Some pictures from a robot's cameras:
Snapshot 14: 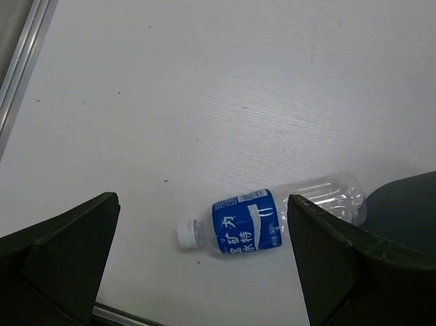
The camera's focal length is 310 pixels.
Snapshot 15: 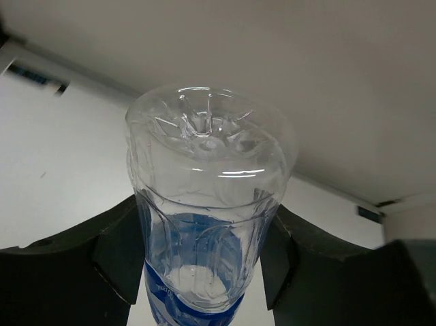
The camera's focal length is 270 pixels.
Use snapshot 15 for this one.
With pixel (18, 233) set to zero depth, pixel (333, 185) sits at 38.3 cm.
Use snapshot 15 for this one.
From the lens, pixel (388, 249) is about 3.7 cm away.
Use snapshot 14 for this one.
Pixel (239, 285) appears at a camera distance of 37.5 cm.
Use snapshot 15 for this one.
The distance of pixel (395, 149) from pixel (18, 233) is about 80.6 cm.
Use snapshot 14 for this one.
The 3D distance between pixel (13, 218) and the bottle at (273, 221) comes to 34.3 cm.
